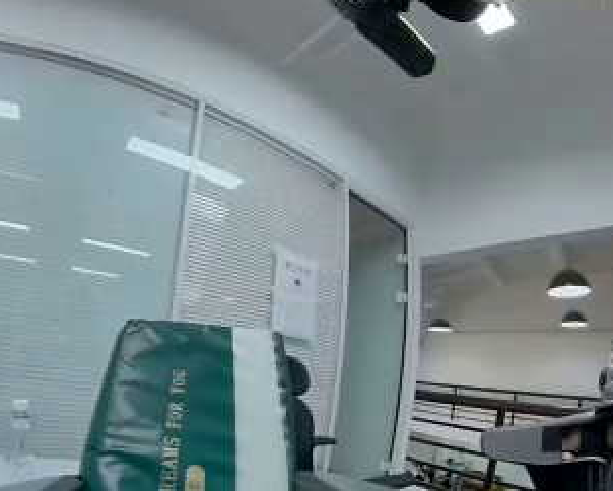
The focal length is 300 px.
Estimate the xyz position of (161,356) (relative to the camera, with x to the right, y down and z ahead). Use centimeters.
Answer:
(-4.6, 3.6, 8.8)

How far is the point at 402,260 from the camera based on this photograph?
9.017ft

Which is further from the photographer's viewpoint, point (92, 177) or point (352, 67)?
point (352, 67)

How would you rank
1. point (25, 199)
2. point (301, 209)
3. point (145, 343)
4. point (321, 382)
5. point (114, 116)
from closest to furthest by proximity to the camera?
point (145, 343)
point (25, 199)
point (114, 116)
point (321, 382)
point (301, 209)

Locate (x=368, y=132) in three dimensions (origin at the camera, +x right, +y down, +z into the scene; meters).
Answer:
(0.529, -0.923, 2.710)

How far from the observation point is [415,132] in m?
3.27

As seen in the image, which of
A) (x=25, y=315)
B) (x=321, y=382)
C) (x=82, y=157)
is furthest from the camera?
(x=321, y=382)

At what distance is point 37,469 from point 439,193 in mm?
3240

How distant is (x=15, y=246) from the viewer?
77.4 cm

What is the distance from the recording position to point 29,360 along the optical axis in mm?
698

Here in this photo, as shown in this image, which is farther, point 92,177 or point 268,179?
point 268,179

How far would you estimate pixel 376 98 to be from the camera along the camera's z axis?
113.07 inches

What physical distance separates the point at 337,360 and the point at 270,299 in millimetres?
597

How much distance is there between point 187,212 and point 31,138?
73.7cm

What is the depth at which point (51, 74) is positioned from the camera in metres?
1.04

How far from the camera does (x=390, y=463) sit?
2155 millimetres

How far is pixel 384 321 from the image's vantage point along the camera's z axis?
8.218ft

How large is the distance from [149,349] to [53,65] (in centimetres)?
167.4

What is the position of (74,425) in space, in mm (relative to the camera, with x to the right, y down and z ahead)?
(-792, 620, 736)

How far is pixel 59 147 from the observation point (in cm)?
99.1

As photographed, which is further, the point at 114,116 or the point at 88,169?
the point at 114,116

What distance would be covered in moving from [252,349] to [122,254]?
117.9cm

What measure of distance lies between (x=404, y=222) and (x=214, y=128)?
70.14 inches
